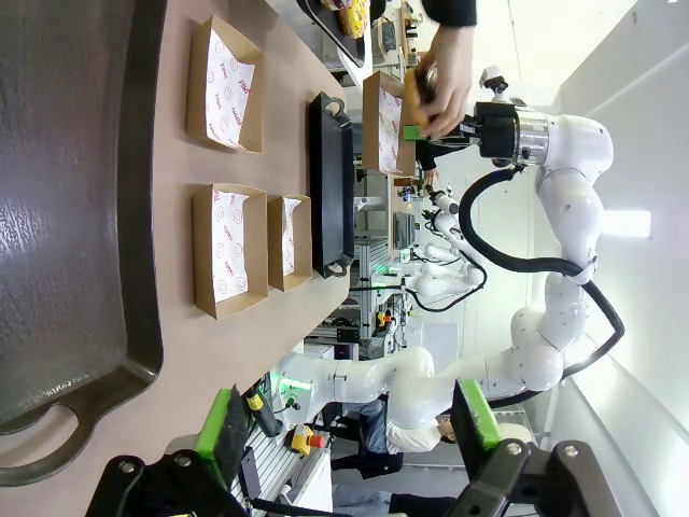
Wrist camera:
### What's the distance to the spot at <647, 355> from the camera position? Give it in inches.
Its depth is about 80.5 in.

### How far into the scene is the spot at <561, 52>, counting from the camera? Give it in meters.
I'd say 3.641 m.

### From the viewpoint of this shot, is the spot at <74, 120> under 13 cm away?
No

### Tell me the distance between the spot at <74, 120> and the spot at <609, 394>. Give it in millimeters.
The distance is about 3513 mm.

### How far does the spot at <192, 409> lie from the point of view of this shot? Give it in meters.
That's 0.383 m.

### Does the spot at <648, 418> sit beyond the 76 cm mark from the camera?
Yes

